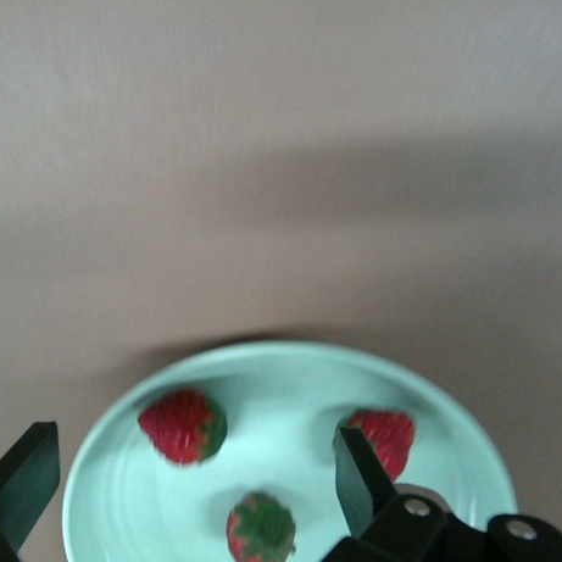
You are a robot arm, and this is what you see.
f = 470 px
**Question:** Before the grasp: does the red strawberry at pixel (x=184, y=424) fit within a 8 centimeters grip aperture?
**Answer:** Yes

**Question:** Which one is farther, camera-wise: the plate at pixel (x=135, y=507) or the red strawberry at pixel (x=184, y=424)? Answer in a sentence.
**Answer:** Depth comparison of the plate at pixel (x=135, y=507) and the red strawberry at pixel (x=184, y=424): the farther is the plate.

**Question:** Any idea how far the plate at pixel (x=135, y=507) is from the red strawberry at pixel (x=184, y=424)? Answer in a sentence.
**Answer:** The red strawberry at pixel (x=184, y=424) lies at a distance from the plate at pixel (x=135, y=507) of about 6.8 centimeters.

